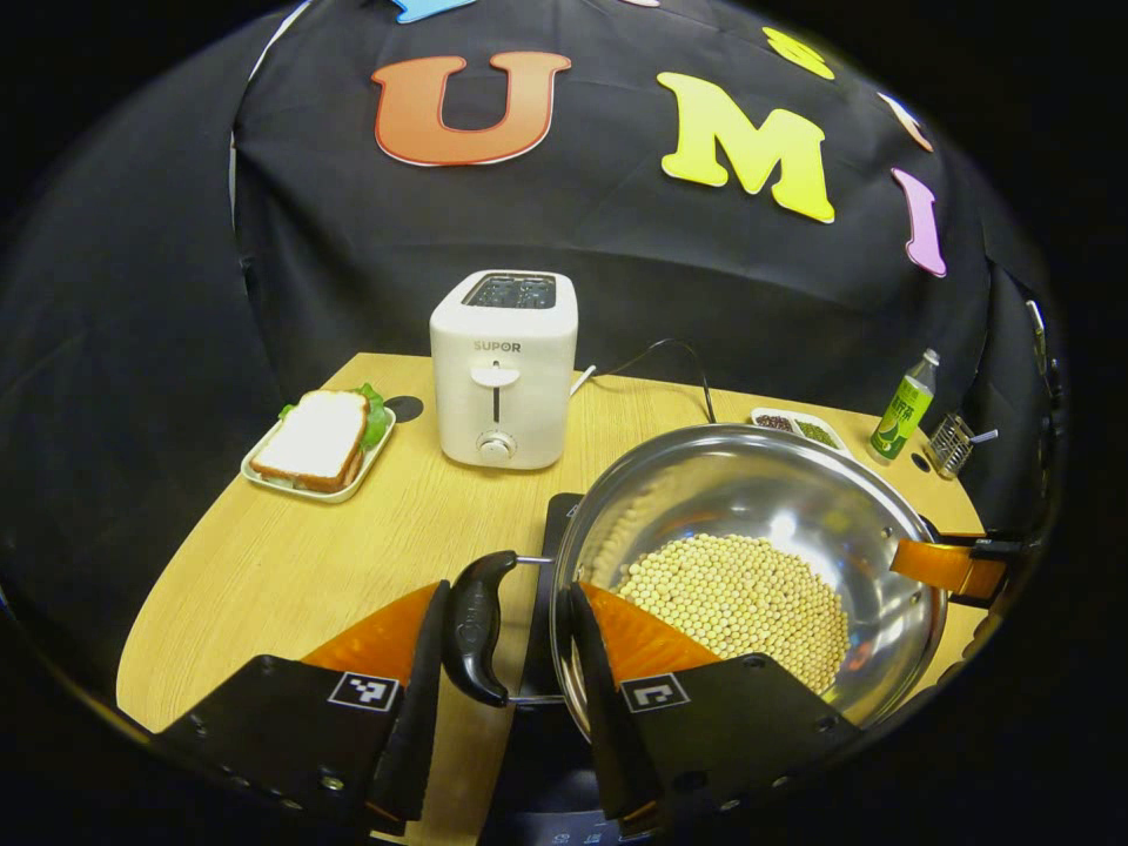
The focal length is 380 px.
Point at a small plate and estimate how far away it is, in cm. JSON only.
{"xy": [331, 497], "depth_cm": 27.9}
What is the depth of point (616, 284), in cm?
52.5
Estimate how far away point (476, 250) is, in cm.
49.8
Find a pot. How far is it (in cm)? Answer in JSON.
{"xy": [783, 494], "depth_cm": 21.8}
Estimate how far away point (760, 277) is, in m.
0.484
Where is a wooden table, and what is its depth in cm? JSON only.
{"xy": [301, 564], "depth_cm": 23.1}
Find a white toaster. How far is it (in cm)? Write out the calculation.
Pixel: (503, 370)
Edges: (434, 369), (572, 369)
Size in pixels = 572 − 434 = 138 px
True size ≈ 10.7 cm
Distance = focal length × true size ÷ size in pixels = 380 × 10.7 ÷ 138 = 29.5 cm
